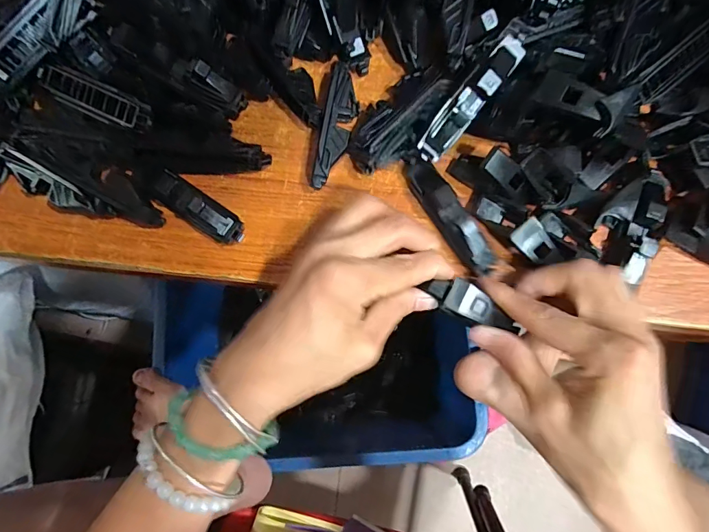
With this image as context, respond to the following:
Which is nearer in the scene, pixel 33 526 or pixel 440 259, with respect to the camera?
pixel 440 259

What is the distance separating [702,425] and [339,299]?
84.7 cm

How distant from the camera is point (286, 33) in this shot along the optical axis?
25.2 cm

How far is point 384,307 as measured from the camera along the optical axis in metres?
0.221

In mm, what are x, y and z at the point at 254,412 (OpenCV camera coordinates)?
(-48, 71, 205)

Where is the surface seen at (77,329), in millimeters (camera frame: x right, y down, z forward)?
(-548, 126, 843)

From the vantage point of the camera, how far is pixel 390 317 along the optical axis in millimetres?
222

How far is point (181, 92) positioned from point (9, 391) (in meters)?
0.426

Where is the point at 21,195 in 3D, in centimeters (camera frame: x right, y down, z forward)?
(-20.6, -4.4, 26.2)

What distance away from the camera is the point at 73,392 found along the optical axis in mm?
529

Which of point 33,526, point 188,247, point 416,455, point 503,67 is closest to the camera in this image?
point 503,67

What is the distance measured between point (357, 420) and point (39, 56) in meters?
0.605

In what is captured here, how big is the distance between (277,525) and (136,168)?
416 mm

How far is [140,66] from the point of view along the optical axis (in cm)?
24.2

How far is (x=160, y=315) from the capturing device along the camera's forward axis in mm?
539

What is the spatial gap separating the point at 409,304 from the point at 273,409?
87 mm

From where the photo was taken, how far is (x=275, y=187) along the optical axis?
10.36 inches

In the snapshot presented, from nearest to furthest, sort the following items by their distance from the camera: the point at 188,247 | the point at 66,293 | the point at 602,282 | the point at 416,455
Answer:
the point at 602,282 → the point at 188,247 → the point at 416,455 → the point at 66,293

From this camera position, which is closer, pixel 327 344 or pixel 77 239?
pixel 327 344

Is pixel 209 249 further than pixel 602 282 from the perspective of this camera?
Yes

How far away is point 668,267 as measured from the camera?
24.9 centimetres

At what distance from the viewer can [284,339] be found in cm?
19.7

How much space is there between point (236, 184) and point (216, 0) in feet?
0.332
